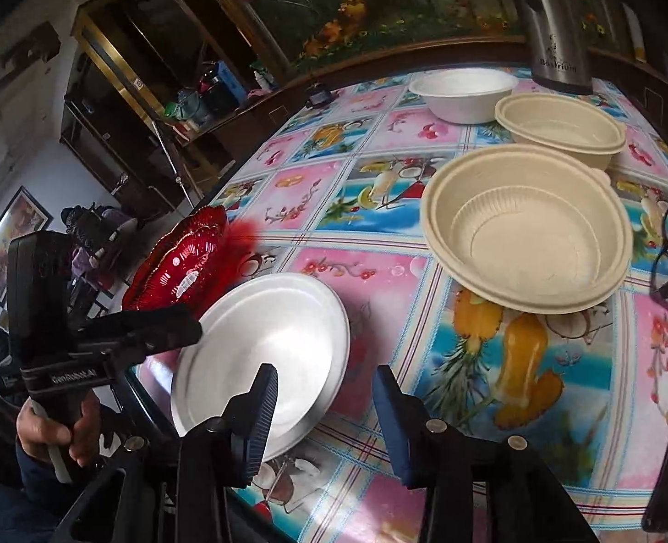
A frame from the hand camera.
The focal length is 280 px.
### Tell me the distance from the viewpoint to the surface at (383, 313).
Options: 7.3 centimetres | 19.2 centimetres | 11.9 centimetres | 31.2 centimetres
19.2 centimetres

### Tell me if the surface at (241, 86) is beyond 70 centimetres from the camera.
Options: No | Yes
Yes

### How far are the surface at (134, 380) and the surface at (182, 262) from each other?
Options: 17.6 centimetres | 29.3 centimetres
17.6 centimetres

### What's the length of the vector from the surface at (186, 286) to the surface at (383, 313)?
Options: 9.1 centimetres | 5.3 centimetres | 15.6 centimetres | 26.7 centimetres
26.7 centimetres

